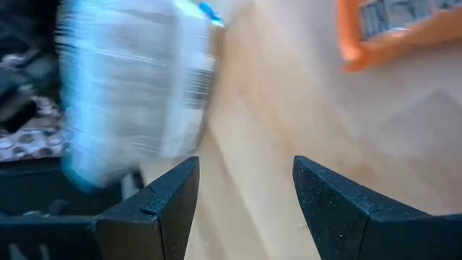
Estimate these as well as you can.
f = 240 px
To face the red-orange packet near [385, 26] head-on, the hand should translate 5.2 centimetres right and 6.2 centimetres up.
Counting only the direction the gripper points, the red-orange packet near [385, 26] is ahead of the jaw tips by 0.6 centimetres.
